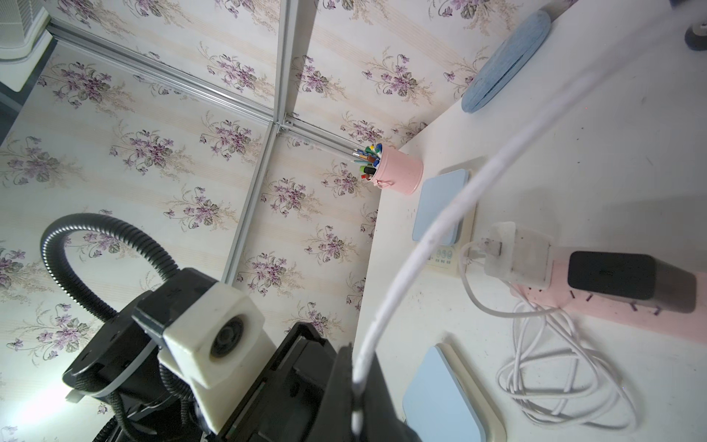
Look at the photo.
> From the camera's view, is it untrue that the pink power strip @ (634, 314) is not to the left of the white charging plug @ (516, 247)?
no
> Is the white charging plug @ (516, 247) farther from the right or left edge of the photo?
left
